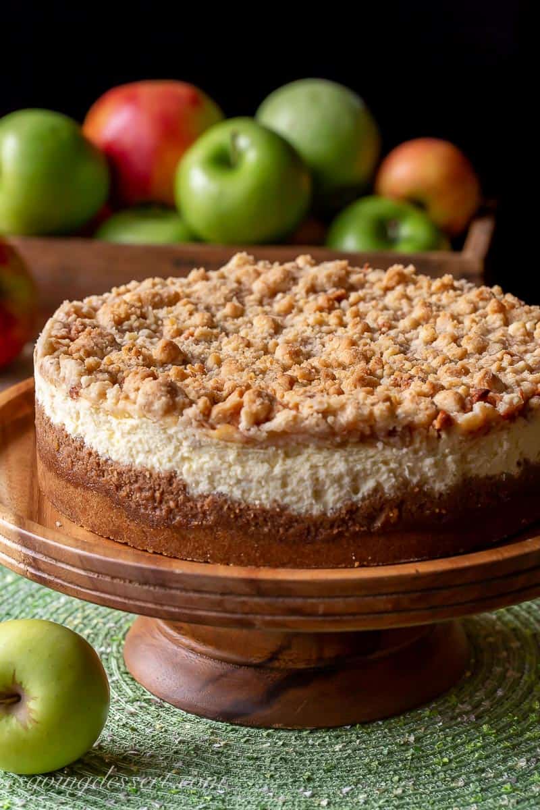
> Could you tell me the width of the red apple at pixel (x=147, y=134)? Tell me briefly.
That'd be about 8.1cm.
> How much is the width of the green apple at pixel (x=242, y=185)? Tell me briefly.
Close to 7.8cm.
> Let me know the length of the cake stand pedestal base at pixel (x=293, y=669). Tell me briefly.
Best guess, 14.2cm.
